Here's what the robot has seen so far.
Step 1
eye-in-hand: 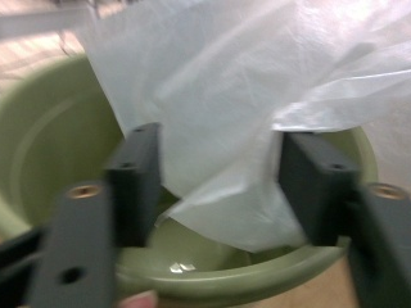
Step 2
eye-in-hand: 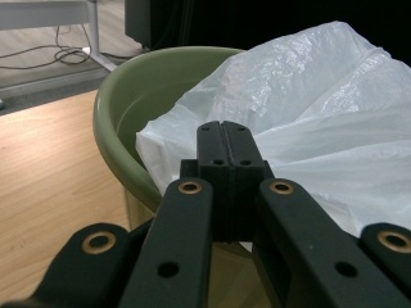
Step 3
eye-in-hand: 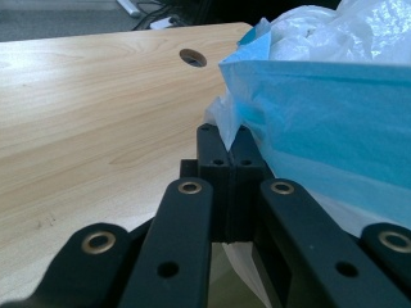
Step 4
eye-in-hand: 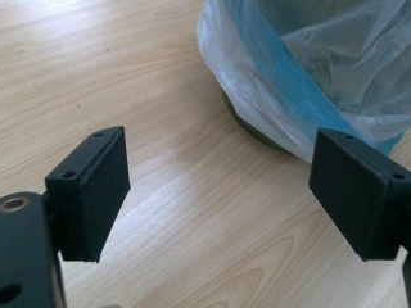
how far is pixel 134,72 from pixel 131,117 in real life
Approximately 0.057 metres.
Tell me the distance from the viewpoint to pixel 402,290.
Approximately 0.227 metres.
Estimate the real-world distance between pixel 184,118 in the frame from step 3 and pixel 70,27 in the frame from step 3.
Approximately 1.376 metres.
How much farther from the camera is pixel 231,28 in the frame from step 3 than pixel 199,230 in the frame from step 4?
0.373 metres.
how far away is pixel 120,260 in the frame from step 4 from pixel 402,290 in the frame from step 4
Approximately 0.227 metres.
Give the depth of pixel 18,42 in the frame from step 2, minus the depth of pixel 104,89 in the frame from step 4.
1.723 metres.
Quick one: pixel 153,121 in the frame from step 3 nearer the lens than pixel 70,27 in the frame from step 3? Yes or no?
Yes.
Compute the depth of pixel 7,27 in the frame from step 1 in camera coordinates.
Approximately 1.528 metres.
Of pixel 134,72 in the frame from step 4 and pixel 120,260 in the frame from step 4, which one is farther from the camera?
Pixel 134,72 in the frame from step 4.
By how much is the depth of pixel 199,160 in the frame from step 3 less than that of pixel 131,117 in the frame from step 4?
0.169 metres.
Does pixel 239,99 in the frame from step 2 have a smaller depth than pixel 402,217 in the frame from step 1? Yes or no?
No.
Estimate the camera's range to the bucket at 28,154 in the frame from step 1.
Approximately 0.174 metres.
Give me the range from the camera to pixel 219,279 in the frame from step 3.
Approximately 0.244 metres.
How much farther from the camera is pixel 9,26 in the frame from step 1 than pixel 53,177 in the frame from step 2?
1.174 metres.
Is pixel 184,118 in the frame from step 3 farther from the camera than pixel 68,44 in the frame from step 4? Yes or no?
Yes.
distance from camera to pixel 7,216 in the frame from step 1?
Approximately 0.102 metres.
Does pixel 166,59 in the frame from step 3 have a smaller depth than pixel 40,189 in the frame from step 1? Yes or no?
No.
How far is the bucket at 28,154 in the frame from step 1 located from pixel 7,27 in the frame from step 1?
Approximately 1.818 metres.
